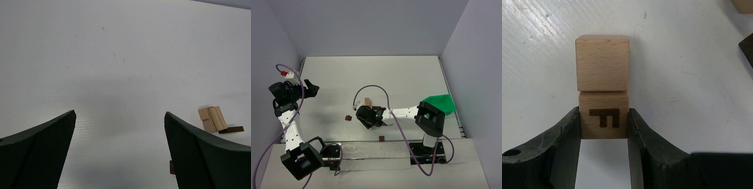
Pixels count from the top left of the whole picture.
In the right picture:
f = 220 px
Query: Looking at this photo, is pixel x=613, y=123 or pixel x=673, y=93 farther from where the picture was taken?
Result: Pixel x=673, y=93.
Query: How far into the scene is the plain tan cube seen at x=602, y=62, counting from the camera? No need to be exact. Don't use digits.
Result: One hundred twenty-one millimetres.
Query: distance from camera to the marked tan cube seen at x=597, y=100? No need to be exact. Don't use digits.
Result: One hundred twenty-nine millimetres.
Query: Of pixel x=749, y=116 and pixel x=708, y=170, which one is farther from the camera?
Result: Pixel x=749, y=116.
